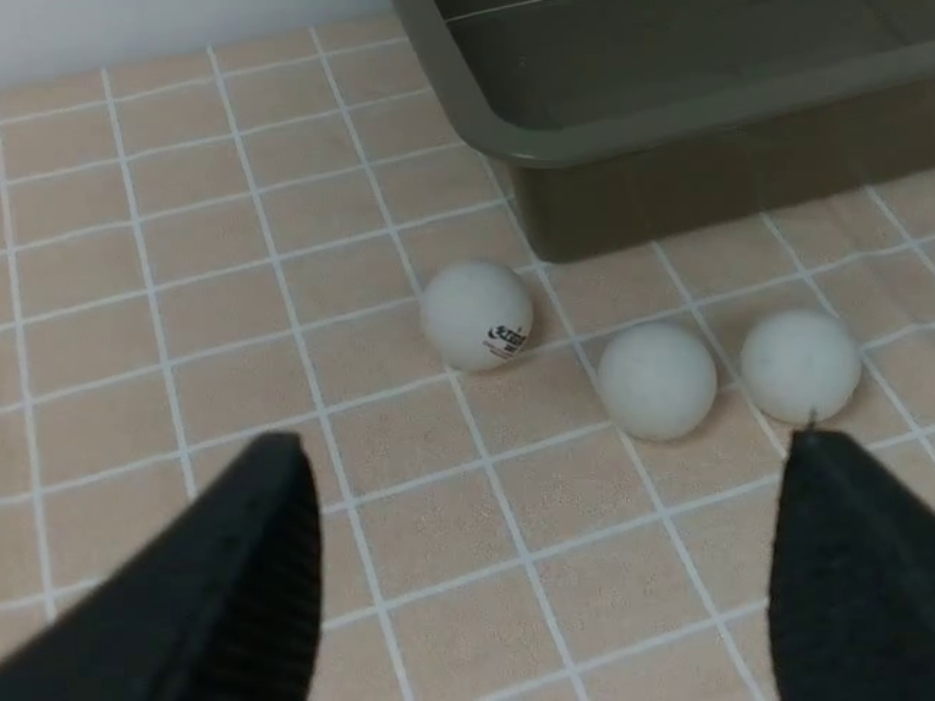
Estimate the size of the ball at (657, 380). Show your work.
Physical size ~ 3.9 cm
Opposite edges: (657, 323), (657, 442)
Size in the image = 442 - 323 = 119 px
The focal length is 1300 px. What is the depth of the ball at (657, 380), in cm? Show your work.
Depth = focal length * physical size / size in the image = 1300 * 3.9 / 119 = 42.6 cm
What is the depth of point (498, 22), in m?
0.619
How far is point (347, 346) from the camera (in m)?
0.482
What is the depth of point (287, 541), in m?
0.101
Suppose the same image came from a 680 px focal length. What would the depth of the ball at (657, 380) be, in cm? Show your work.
Depth = focal length * physical size / size in the image = 680 * 3.9 / 119 = 22.3 cm
